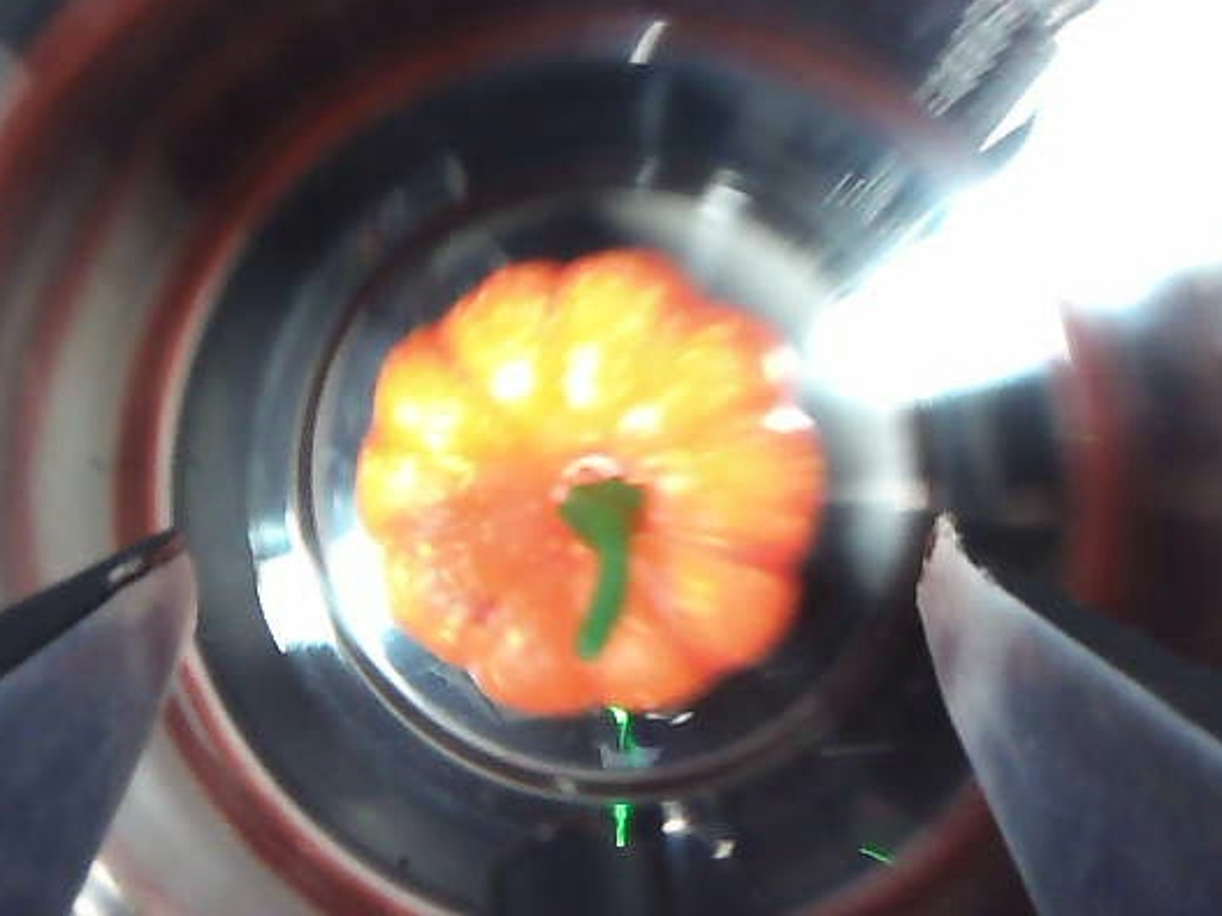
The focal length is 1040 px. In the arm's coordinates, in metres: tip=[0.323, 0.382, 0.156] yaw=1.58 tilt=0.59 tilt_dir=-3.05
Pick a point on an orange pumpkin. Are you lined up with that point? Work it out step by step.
Orange pumpkin: at (592, 476)
Going straight down, the gripper lands at: (568, 564)
Gap right in the image: about 0.004 m
Gap up in the image: about 0.013 m
Image right, in the arm's axes = (cos(yaw), sin(yaw)) = (cos(1.58), sin(1.58)) = (-0.009, 1.000)
Image up, in the arm's axes = (-sin(yaw), cos(yaw)) = (-1.000, -0.009)
Move = gap right * image right + gap up * image up = 0.004 * (-0.009, 1.000) + 0.013 * (-1.000, -0.009) = (-0.013, 0.004) m
New position = tip + move = (0.323, 0.382) + (-0.013, 0.004) = (0.310, 0.386) m
Distance to move = sqrt((-0.013)^2 + 0.004^2) = 0.014 m
Lined up (within 0.02 m)? 0.014 < 0.02, so yes
